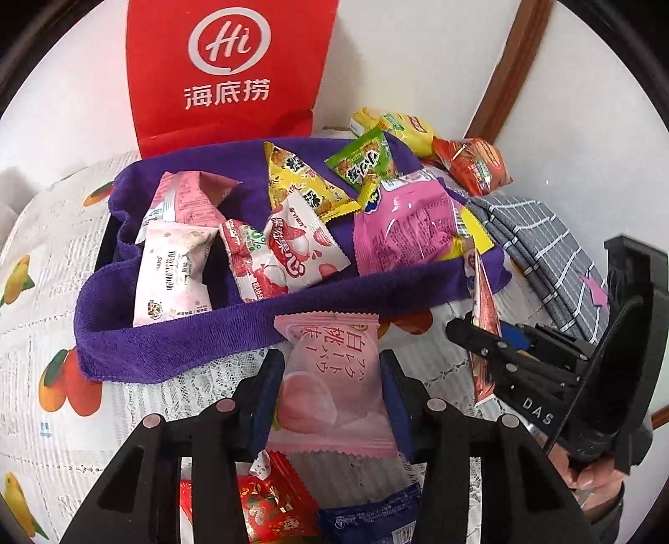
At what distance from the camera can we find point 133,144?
0.262m

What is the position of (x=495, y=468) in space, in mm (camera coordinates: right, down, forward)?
(49, 53, 51)

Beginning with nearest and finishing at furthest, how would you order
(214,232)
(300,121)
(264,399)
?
1. (264,399)
2. (214,232)
3. (300,121)

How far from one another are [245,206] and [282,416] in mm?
185

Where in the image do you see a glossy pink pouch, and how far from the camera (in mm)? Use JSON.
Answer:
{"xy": [405, 226], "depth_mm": 188}

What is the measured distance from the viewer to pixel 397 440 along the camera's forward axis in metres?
0.077

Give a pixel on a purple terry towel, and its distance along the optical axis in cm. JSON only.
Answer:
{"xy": [175, 343], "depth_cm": 11.2}

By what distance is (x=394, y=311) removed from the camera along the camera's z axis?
0.574 feet

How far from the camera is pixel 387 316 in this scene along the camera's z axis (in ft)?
0.576

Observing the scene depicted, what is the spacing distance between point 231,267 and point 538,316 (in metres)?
0.306

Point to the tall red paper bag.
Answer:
[225,71]

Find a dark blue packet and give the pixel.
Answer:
(371, 518)

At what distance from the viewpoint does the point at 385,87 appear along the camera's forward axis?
356 mm

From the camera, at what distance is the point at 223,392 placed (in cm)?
13.1

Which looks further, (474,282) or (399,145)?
(399,145)

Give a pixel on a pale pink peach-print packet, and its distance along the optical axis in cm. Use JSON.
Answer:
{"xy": [335, 377], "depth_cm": 10.3}

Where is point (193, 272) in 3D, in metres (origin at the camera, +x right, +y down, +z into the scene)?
(-0.080, -0.010, 0.134)

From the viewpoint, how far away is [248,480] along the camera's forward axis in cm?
9.3

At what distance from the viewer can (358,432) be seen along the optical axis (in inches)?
3.50

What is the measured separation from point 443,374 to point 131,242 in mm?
242

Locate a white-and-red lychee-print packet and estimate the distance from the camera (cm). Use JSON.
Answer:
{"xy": [301, 246], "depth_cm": 17.8}

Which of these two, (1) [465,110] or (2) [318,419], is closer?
(2) [318,419]

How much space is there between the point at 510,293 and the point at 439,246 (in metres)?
0.122
